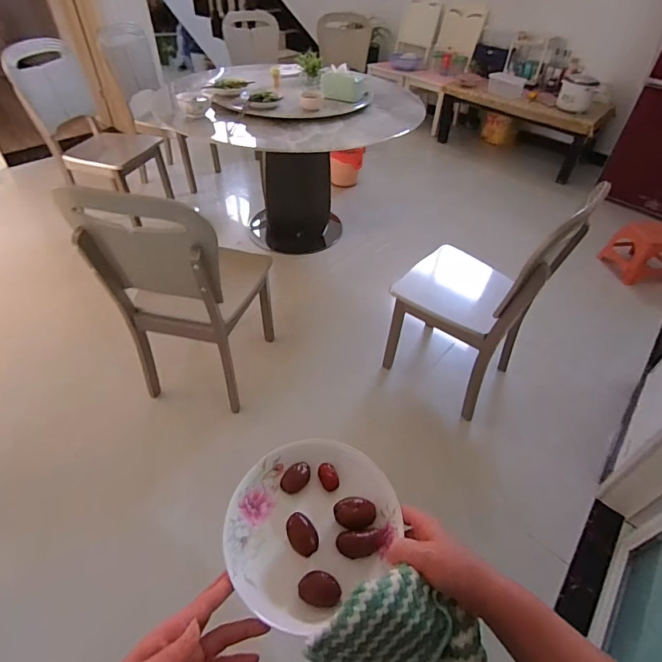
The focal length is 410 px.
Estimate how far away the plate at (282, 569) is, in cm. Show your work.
Endpoints: (235, 593), (373, 461)
Real span ≈ 19.7 cm
Apparent span = sqrt((373 - 235)^2 + (593 - 461)^2) = 191 px
Depth = focal length * real span / apparent span = 410 * 19.7 / 191 = 42.3 cm
